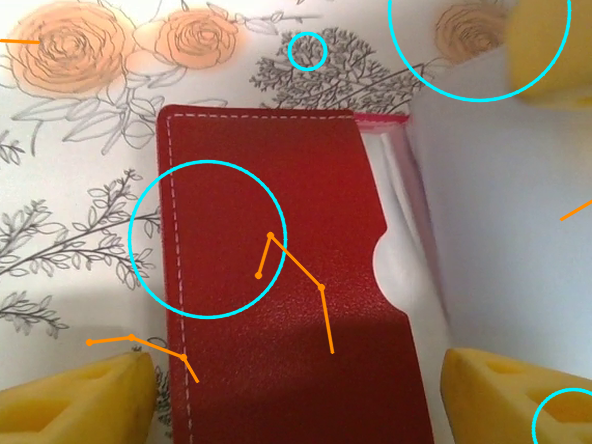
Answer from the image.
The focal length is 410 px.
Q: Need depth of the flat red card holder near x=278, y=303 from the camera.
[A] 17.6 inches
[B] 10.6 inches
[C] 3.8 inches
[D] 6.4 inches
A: [C] 3.8 inches
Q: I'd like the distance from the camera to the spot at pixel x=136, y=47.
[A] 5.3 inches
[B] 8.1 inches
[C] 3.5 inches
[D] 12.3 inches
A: [A] 5.3 inches
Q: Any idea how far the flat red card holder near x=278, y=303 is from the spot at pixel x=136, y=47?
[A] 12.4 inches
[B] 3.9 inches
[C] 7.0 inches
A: [B] 3.9 inches
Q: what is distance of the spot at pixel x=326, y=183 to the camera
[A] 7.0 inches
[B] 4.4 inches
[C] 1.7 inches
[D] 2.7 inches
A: [B] 4.4 inches
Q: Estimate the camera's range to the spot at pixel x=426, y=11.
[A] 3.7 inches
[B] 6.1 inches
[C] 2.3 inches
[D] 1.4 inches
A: [B] 6.1 inches
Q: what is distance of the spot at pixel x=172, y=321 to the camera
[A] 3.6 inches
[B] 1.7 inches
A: [A] 3.6 inches
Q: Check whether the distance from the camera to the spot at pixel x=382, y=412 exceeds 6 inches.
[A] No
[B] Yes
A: [A] No
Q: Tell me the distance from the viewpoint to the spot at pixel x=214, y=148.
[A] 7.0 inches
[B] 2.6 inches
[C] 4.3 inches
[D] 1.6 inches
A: [C] 4.3 inches
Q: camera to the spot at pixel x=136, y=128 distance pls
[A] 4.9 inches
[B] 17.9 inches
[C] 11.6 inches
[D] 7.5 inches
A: [A] 4.9 inches
